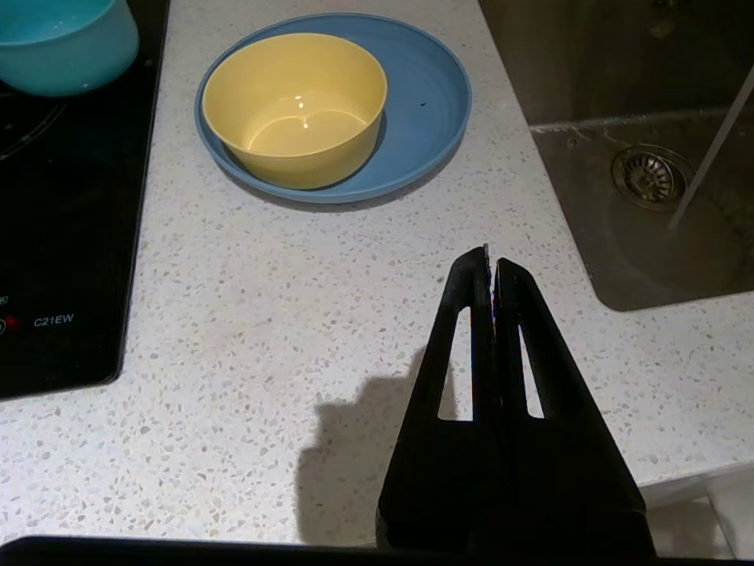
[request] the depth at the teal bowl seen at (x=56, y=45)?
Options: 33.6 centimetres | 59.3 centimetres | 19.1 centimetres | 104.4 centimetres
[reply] 33.6 centimetres
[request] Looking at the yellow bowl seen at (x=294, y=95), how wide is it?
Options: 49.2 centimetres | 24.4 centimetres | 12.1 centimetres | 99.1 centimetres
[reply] 12.1 centimetres
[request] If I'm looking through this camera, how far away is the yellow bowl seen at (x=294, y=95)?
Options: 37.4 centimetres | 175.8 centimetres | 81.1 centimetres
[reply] 37.4 centimetres
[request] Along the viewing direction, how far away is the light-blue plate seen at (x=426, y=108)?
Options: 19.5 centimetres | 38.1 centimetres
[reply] 38.1 centimetres
